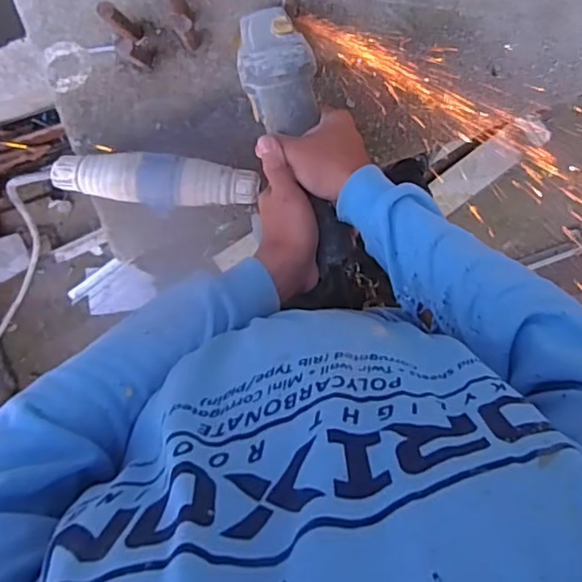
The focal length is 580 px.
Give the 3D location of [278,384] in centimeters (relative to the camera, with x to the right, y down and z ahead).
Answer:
(-0.3, 4.6, 34.6)

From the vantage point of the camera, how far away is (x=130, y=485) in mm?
331

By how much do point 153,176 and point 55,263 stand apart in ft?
2.946

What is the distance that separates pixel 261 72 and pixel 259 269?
0.184 meters

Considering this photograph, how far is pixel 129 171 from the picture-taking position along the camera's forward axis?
594 mm

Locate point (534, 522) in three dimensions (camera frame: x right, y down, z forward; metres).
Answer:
(0.093, 0.083, 0.228)

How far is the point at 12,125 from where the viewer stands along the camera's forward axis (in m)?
1.250

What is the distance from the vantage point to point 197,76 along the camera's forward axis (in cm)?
61.3

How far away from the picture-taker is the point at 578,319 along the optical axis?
374 mm

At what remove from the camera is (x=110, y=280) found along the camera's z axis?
143.0 centimetres

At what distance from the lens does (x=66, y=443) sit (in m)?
0.382

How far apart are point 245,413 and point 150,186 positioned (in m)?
0.345

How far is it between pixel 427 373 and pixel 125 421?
19.4 centimetres

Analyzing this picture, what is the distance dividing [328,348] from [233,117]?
13.73 inches

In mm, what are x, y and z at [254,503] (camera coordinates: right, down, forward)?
(-11, 86, 283)

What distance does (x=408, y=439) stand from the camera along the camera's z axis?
28.7 centimetres

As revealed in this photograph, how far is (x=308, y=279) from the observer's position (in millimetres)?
535

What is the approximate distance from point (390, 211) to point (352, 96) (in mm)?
206
